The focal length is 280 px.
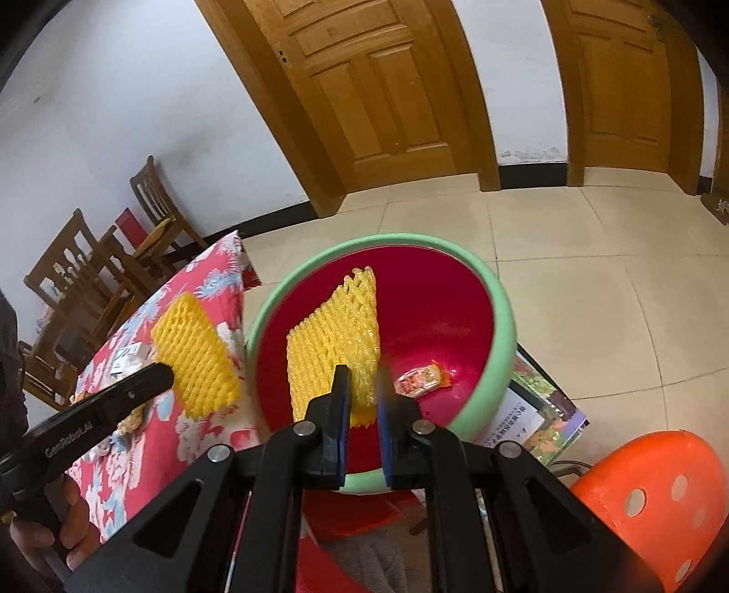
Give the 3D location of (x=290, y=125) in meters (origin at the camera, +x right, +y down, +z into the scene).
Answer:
(-0.353, -0.874, 1.151)

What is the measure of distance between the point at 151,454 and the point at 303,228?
1491 millimetres

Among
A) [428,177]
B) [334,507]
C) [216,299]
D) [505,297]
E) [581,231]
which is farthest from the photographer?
[428,177]

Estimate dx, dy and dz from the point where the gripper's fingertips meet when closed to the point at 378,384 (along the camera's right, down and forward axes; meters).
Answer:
(0.005, -0.006, -0.027)

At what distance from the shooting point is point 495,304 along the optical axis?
6.91 inches

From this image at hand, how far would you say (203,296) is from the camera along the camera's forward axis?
33.3 centimetres

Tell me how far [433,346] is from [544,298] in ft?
1.812

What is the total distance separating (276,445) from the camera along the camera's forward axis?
0.222 feet

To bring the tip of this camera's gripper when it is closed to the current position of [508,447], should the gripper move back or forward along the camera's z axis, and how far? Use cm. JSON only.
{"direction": "back", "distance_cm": 6.5}

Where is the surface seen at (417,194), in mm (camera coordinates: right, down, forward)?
(280, -548, 1333)

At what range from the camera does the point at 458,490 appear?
5.2 centimetres

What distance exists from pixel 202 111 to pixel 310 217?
91.8cm

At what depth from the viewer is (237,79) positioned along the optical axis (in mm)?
917

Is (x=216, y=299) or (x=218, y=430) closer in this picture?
(x=218, y=430)

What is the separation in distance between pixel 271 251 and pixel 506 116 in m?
1.385

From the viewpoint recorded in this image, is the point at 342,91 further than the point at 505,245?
Yes

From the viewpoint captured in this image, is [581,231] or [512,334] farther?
[581,231]

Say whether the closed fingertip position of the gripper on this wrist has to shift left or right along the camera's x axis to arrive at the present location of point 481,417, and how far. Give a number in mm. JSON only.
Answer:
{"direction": "right", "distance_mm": 66}

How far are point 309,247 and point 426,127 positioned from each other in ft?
2.833

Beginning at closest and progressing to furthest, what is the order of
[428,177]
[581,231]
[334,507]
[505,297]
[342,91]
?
[505,297] → [334,507] → [581,231] → [342,91] → [428,177]

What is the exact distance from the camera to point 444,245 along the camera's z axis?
0.799ft

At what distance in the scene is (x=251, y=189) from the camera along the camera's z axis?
147.7cm

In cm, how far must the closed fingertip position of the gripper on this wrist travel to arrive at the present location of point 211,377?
10.0

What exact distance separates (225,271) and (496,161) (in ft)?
3.838

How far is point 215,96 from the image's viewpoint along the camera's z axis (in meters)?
0.992

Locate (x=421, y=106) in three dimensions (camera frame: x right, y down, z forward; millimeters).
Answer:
(287, -939, 1086)

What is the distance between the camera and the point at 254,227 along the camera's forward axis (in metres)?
1.718
